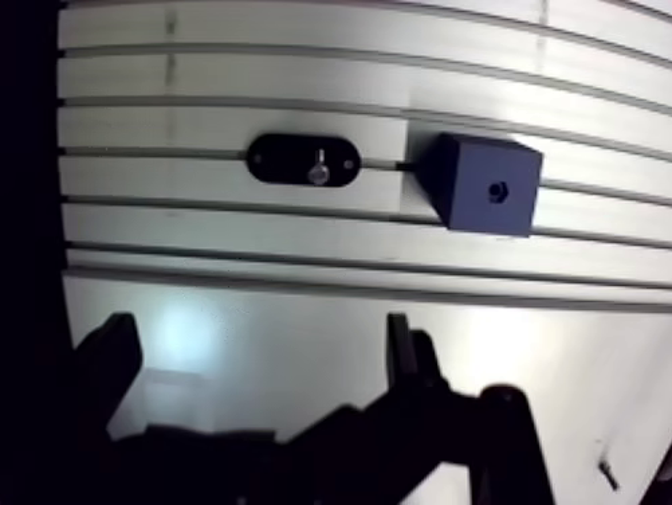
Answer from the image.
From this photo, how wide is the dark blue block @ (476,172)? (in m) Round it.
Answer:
Close to 0.08 metres.
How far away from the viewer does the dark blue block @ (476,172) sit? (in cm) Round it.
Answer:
That's 41 centimetres.
